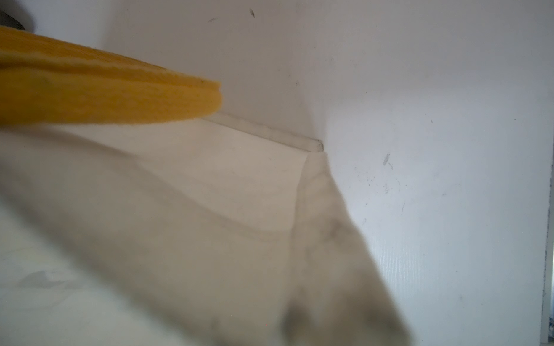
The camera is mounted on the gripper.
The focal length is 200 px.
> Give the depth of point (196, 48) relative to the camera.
Roughly 251 mm.
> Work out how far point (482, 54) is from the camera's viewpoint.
Roughly 216 mm.
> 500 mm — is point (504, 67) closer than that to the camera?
Yes.
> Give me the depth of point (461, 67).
Roughly 219 mm.
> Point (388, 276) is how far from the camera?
Roughly 252 mm.
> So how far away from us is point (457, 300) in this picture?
Roughly 245 mm.
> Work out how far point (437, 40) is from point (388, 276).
Roughly 265 mm.
